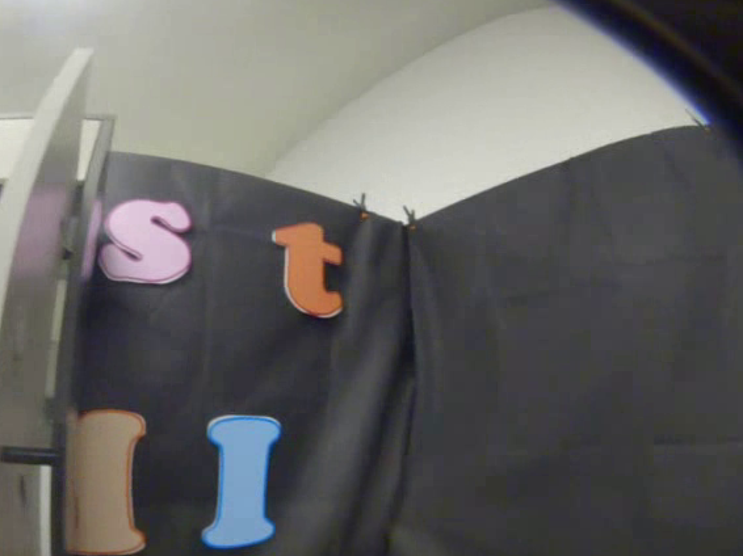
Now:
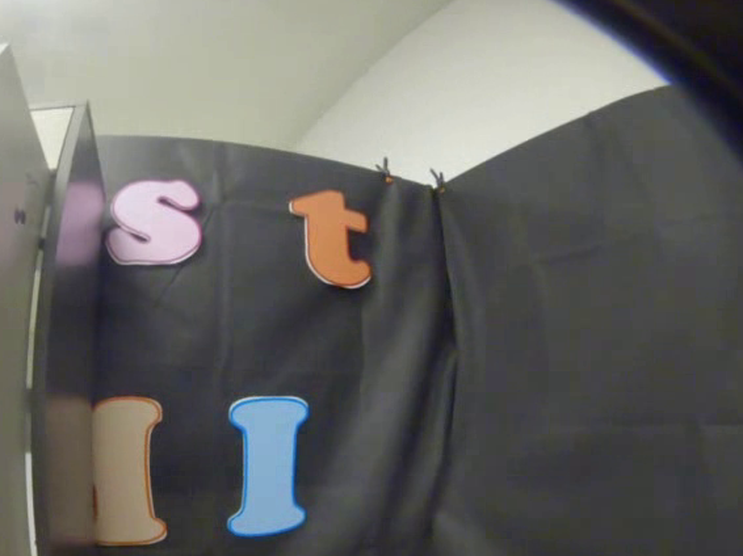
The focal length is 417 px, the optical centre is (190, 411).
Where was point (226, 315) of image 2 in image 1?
[209, 336]
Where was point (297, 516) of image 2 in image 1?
[267, 529]
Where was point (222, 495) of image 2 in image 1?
[198, 508]
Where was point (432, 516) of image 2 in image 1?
[390, 531]
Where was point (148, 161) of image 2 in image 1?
[144, 181]
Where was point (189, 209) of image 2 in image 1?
[181, 231]
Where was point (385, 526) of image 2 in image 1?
[347, 539]
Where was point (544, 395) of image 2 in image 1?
[498, 420]
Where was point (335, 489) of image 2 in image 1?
[302, 505]
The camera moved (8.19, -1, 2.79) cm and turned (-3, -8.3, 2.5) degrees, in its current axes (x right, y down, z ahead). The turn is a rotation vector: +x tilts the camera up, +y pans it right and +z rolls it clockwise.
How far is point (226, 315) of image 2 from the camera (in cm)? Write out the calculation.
Match in image 1: (209, 336)
Lens distortion: too large to triangulate
Depth ≈ 80.7 cm
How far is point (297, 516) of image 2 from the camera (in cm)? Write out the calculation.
Match in image 1: (267, 529)
Lens distortion: too large to triangulate
Depth ≈ 83.0 cm
